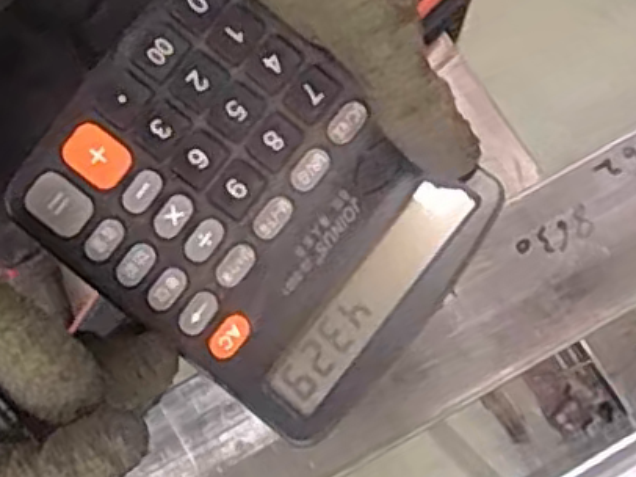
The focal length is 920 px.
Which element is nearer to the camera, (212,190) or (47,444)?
(47,444)

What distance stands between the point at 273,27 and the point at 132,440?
0.152 metres

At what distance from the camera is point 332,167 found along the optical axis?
32.9 cm

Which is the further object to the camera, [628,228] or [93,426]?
[628,228]

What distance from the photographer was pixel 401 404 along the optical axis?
0.451 m

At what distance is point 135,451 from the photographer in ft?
0.896

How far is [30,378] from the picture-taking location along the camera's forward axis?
27.4cm

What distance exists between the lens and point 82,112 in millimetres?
321

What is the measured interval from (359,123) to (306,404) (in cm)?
10.1

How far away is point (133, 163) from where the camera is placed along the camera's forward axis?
1.057 feet

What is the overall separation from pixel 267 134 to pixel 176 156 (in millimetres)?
33

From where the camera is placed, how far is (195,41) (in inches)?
12.78

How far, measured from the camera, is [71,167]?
32.0cm

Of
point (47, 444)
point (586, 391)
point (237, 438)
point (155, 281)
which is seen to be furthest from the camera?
point (586, 391)

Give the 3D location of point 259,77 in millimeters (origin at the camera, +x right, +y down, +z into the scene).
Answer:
(-21, -57, 327)

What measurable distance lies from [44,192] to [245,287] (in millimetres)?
78

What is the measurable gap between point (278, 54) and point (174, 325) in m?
0.103

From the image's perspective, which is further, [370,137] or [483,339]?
[483,339]

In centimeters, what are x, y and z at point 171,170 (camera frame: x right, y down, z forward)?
(-5.2, -2.4, 32.3)

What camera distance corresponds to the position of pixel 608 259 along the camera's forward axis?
46.6 centimetres

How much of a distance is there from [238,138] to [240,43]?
3.4 centimetres

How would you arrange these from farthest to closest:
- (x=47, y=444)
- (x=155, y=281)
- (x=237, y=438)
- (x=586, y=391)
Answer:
(x=586, y=391) > (x=237, y=438) > (x=155, y=281) > (x=47, y=444)

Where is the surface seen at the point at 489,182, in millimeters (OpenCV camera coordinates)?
(59, -19, 323)
